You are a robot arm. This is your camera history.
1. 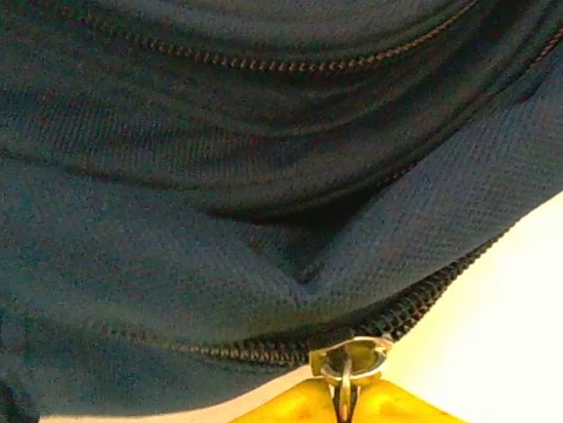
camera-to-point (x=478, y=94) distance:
123 mm
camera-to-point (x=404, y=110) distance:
123 mm
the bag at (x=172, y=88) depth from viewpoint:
115 mm
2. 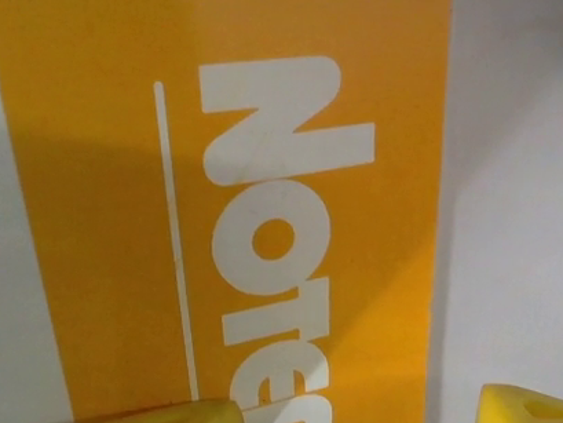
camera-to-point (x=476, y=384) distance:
109 mm
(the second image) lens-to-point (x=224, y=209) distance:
78 mm
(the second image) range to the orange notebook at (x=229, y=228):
79 mm
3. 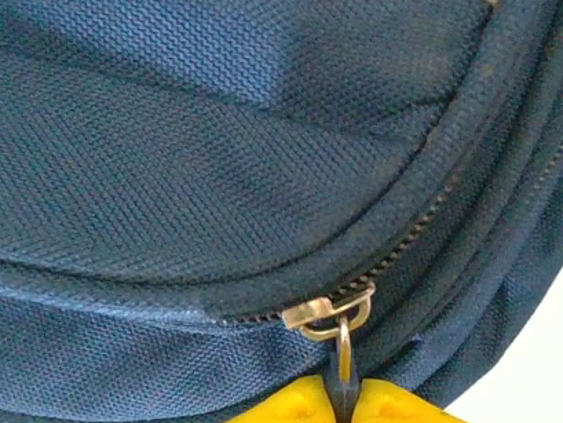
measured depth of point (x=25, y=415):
103 mm
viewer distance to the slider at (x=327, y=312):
78 mm
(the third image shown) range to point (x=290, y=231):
77 mm
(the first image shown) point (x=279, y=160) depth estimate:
122 mm
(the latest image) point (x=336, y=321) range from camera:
85 mm
